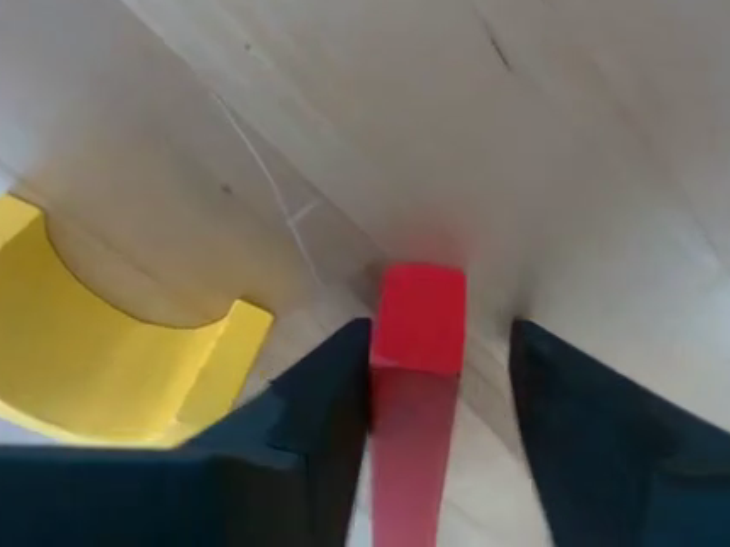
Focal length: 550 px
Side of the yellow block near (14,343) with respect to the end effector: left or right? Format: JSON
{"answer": "left"}

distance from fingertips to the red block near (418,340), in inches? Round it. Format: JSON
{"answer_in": 1}

